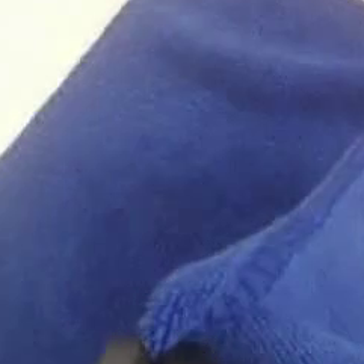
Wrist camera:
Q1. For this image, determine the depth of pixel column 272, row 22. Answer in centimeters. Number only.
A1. 26.3

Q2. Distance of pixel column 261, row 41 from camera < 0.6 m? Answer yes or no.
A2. Yes

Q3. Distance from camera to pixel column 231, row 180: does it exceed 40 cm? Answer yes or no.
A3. No

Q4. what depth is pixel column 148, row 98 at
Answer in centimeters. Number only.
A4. 25.8

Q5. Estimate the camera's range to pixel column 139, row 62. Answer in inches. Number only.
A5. 10.5

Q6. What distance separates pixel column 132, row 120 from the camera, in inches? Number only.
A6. 10.1

